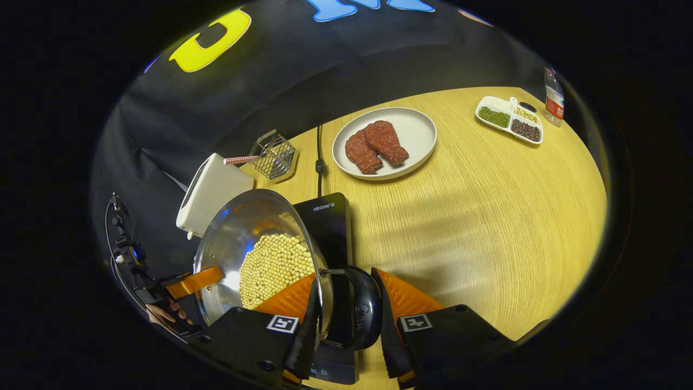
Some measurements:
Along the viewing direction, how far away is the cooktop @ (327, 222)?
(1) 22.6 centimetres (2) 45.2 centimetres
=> (1)
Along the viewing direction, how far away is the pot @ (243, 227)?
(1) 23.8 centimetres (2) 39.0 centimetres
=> (1)
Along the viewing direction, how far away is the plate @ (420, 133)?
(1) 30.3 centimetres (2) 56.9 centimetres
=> (1)
